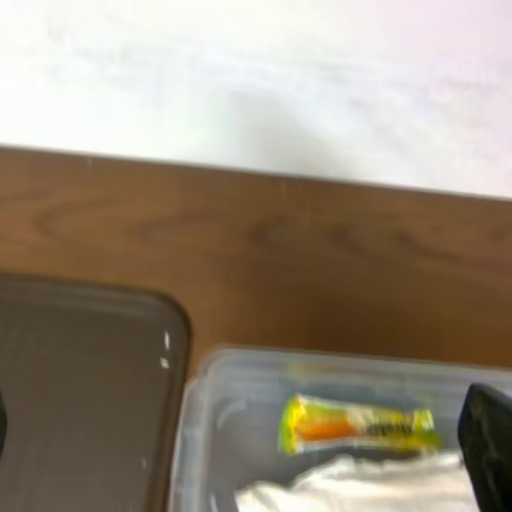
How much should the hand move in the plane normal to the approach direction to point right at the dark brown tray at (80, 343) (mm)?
left 141 / down 189
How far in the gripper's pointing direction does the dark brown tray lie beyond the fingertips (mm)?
291
